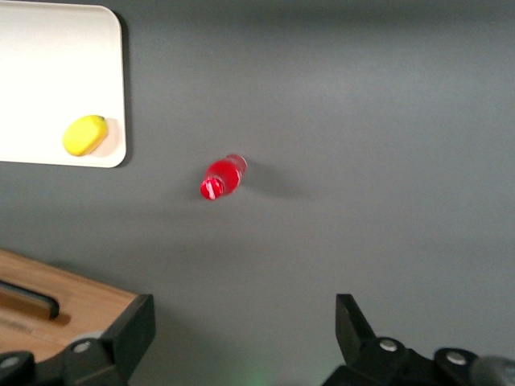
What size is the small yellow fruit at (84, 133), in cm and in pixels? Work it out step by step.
Real size ≈ 8.3 cm
Edge pixels: (67, 151), (102, 116)
Size in pixels = √((102 − 67)² + (151 − 116)²) = 49 px
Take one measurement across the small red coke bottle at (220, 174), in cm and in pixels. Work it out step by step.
Real size ≈ 4.7 cm
Edge pixels: (211, 165), (235, 188)
Size in pixels = √((235 − 211)² + (188 − 165)²) = 33 px
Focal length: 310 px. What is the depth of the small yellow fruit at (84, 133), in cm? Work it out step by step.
Depth = focal length × real size / size in pixels = 310 × 8.3 / 49 = 52.5 cm
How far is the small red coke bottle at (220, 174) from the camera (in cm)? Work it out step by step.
Depth = focal length × real size / size in pixels = 310 × 4.7 / 33 = 44.2 cm
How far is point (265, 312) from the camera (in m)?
0.626
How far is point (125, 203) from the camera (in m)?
0.584
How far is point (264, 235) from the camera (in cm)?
58.8
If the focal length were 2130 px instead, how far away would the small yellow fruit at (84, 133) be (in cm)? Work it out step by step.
Depth = focal length × real size / size in pixels = 2130 × 8.3 / 49 = 360.8 cm
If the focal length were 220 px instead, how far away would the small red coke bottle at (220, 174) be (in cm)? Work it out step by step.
Depth = focal length × real size / size in pixels = 220 × 4.7 / 33 = 31.3 cm
